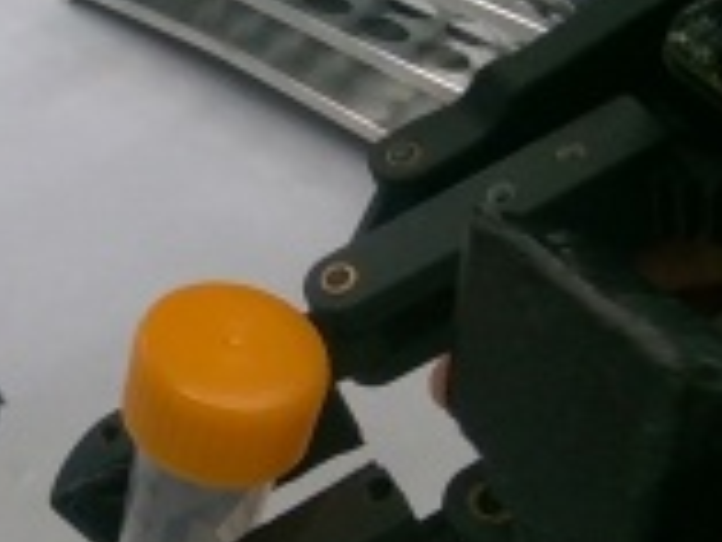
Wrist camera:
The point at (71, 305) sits 28.2 centimetres from the camera.
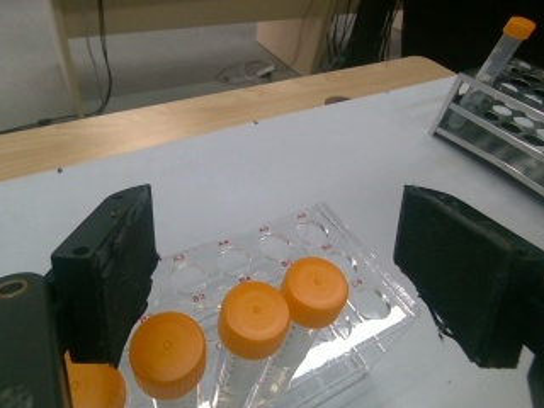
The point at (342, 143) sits 39.4 centimetres from the camera.
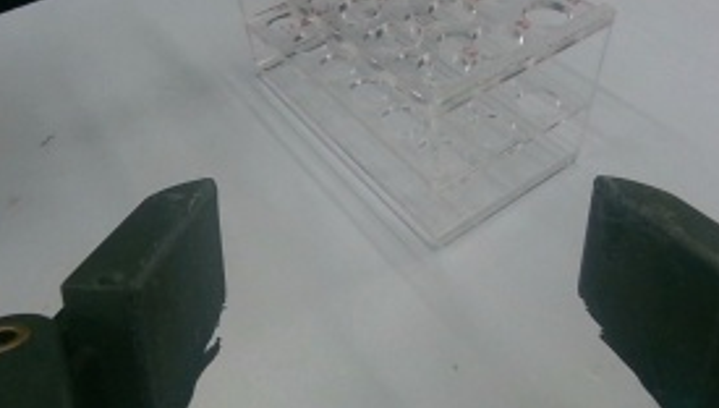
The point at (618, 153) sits 25.0 centimetres from the camera.
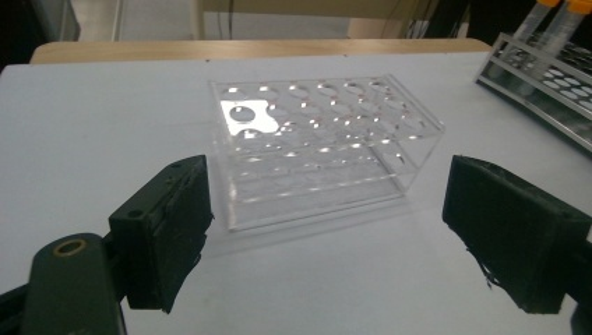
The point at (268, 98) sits 21.4 centimetres from the camera.
